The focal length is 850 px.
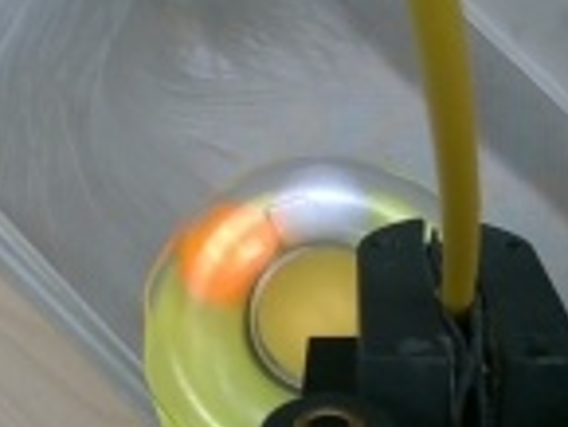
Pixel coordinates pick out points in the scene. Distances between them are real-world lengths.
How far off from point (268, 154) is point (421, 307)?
0.377m

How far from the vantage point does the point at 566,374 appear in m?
0.077

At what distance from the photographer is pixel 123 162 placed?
460 millimetres

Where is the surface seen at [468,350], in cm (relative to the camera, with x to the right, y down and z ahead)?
(2.0, 1.4, 8.8)

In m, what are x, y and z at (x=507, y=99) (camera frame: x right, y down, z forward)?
(0.128, -0.065, 0.477)

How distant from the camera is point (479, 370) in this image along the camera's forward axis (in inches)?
3.31

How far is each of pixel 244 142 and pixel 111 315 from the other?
0.114 m

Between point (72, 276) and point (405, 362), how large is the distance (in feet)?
1.257

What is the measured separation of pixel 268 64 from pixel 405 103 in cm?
7.9

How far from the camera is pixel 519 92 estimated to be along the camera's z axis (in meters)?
0.478

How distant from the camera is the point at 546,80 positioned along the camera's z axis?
47.9cm

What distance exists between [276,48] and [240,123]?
0.048 metres

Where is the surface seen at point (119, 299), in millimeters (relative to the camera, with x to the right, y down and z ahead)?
(-83, 44, 444)

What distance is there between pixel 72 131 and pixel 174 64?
0.213 ft

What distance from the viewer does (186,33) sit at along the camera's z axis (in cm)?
47.9

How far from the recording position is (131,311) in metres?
0.443

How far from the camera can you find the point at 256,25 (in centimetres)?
48.2

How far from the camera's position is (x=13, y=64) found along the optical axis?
0.470m
